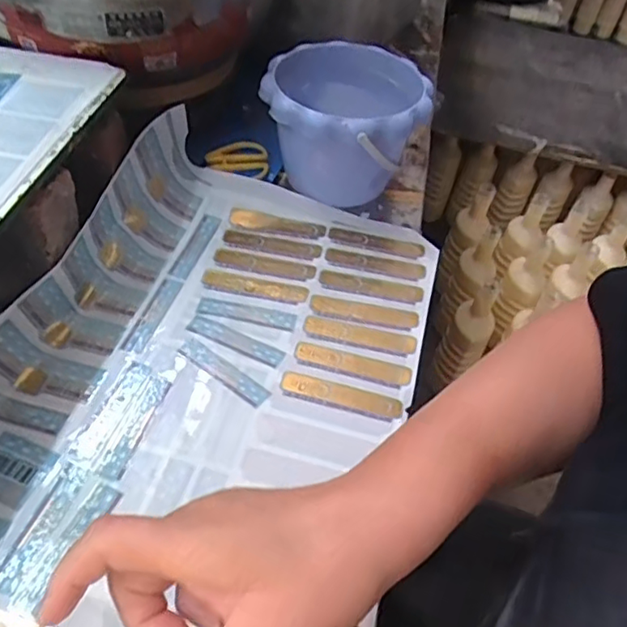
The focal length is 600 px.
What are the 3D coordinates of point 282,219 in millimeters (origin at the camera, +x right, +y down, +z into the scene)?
(-30, -92, 585)

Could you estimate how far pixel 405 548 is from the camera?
0.799 feet

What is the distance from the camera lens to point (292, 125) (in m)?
0.52

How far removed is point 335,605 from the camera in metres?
0.23

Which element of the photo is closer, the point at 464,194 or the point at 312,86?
the point at 312,86

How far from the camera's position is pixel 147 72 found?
51.9 cm

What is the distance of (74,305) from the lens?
0.48m

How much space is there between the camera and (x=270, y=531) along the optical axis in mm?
239

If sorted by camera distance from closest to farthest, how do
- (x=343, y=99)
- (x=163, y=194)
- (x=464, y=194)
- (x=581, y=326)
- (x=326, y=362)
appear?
(x=581, y=326)
(x=326, y=362)
(x=163, y=194)
(x=343, y=99)
(x=464, y=194)

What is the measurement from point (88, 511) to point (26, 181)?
0.716 ft

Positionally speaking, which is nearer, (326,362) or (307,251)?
(326,362)

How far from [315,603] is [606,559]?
11.5 centimetres

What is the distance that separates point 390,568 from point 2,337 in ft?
1.08

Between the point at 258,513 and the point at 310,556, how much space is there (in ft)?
0.10

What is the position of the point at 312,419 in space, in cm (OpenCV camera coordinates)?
(-0.1, 7.7, 43.8)

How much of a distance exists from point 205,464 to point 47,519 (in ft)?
0.34

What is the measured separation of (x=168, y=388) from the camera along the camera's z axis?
0.45 m

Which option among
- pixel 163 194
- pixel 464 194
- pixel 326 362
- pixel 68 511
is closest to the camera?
pixel 68 511

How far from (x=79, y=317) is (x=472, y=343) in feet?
2.26

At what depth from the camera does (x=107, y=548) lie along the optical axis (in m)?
0.24

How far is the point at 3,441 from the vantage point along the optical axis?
407mm

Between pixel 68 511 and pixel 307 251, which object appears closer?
pixel 68 511

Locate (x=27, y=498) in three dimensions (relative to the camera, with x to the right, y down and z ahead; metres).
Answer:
(-0.184, 0.119, 0.385)
